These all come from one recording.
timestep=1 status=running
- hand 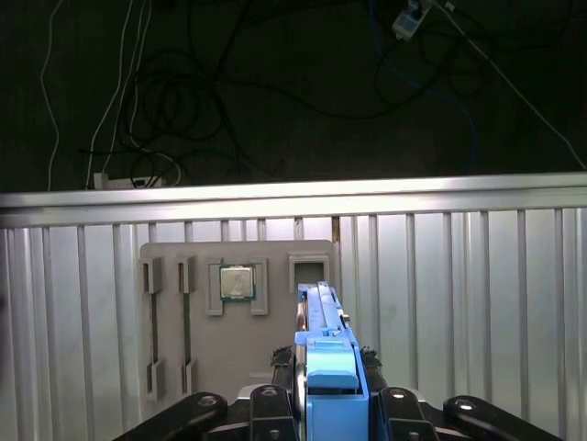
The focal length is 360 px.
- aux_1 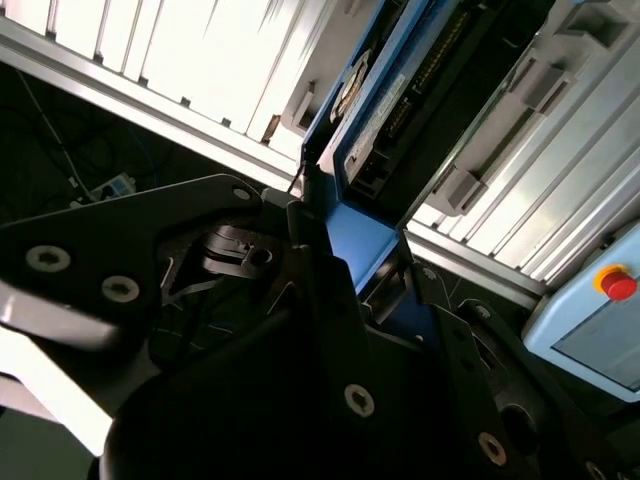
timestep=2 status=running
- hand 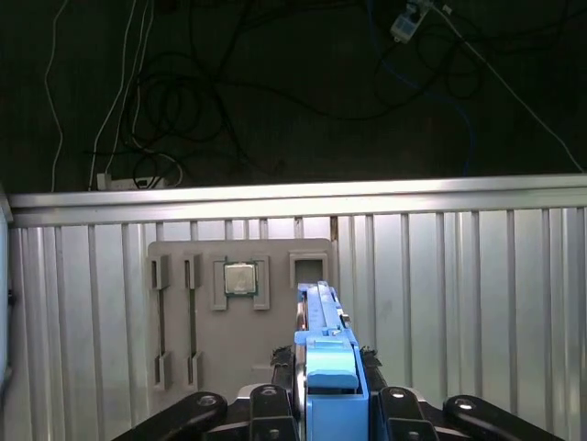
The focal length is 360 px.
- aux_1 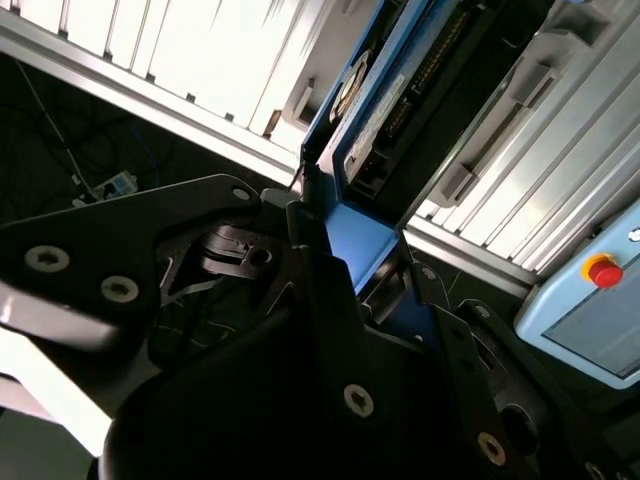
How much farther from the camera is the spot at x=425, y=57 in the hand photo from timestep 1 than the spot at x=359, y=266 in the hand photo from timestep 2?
789 mm
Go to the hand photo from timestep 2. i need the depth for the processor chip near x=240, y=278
392 mm
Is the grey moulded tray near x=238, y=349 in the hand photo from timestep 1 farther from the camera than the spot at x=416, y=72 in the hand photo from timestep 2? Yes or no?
no
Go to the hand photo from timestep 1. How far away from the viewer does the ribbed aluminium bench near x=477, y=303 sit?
388 mm
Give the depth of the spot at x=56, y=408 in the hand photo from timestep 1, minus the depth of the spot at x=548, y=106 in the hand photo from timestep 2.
-824 mm
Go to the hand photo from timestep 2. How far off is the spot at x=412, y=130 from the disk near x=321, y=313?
1176 mm
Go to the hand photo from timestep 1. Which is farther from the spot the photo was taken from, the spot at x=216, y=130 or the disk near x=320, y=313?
the spot at x=216, y=130
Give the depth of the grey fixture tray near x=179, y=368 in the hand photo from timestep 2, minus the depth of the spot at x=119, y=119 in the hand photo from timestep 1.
-833 mm
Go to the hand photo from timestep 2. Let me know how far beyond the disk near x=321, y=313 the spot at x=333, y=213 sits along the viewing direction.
229 mm
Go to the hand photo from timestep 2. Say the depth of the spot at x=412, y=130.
1227 mm
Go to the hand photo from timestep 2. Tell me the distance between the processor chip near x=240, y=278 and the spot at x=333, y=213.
125 mm
